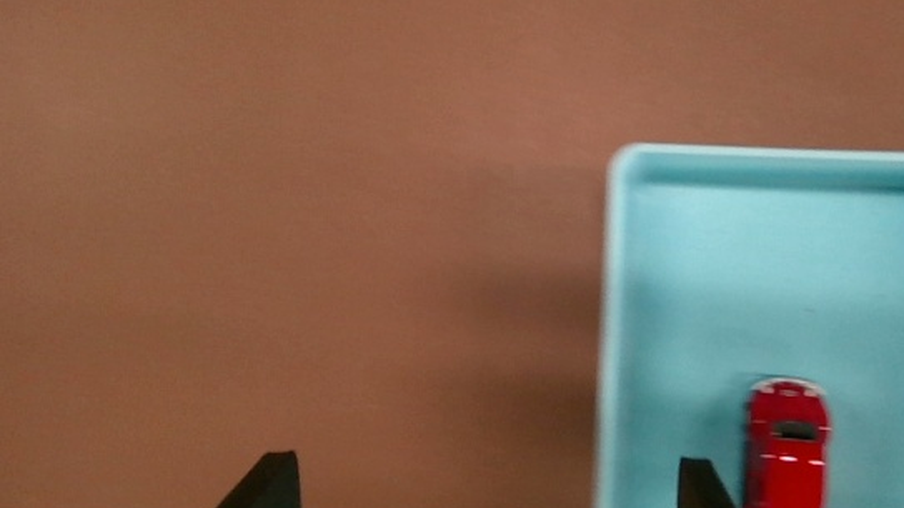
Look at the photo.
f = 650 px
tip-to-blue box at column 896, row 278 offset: right 22.5 cm, then up 1.1 cm, then forward 21.4 cm
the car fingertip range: 25.1 cm
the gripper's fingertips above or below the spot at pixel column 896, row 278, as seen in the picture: below
